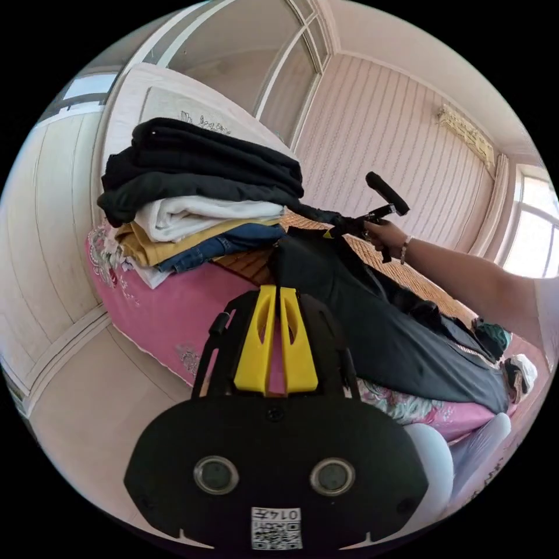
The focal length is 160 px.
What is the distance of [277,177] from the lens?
29.8 centimetres

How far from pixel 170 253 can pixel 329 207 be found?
2658 mm

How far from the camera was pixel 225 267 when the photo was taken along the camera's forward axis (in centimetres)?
34.7

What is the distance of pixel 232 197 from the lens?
0.253 metres

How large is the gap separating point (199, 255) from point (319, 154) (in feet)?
8.984

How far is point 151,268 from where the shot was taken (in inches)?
9.87

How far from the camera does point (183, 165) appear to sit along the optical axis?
17.5 cm

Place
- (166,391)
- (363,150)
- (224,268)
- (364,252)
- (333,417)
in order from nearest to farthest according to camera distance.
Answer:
(333,417), (224,268), (166,391), (364,252), (363,150)

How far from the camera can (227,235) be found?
35.0 cm

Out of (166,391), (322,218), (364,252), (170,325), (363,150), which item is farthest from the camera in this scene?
(363,150)

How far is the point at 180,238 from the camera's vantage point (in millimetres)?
253

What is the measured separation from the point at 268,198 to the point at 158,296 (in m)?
0.303

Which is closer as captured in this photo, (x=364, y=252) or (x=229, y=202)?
(x=229, y=202)

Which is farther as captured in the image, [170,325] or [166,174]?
[170,325]

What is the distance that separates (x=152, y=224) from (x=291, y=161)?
0.996 feet

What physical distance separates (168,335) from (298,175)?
1.514ft

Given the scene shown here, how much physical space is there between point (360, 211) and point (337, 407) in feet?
9.248

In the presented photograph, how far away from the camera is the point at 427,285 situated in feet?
3.165

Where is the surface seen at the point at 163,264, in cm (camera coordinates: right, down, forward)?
(-20.8, -3.6, 24.7)

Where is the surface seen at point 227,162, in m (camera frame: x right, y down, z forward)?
(-0.086, -0.199, 0.214)

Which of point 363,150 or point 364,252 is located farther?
point 363,150

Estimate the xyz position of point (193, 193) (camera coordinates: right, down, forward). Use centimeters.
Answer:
(-12.6, -13.1, 19.4)

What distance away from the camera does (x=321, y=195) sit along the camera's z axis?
2362 mm
